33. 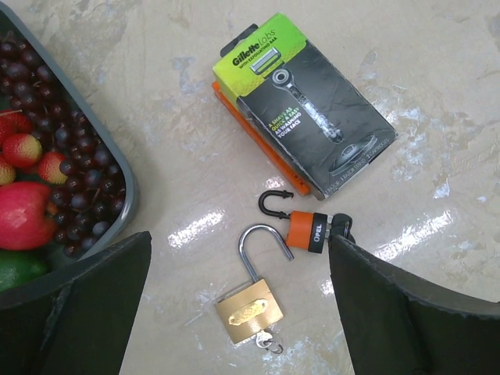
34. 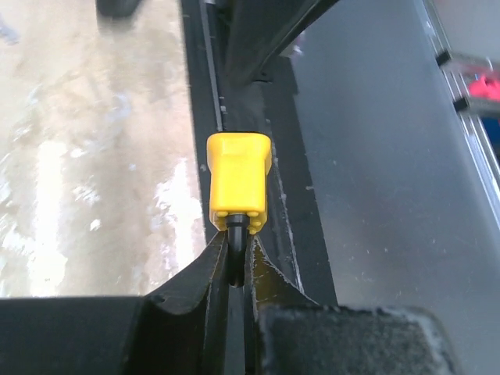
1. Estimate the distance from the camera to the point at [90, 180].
30.2 cm from the camera.
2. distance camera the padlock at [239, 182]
Maybe 12.3 cm.
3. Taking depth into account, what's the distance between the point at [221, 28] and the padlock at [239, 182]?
They're about 39.2 cm apart.
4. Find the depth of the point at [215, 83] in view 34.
Depth: 40.5 cm.
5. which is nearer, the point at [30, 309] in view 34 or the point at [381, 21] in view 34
The point at [30, 309] in view 34.
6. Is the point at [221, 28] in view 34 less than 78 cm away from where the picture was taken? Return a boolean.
True
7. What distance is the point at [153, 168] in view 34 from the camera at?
Estimated at 33.3 cm.
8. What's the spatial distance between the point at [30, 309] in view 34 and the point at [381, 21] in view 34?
It's about 73.3 cm.
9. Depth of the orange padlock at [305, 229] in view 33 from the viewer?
It's about 34.6 cm away.
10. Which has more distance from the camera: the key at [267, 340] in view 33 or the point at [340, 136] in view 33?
the key at [267, 340] in view 33
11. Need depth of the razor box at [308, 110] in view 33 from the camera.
Close to 30.8 cm.
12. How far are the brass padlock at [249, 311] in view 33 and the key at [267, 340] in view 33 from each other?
Approximately 4.4 cm.
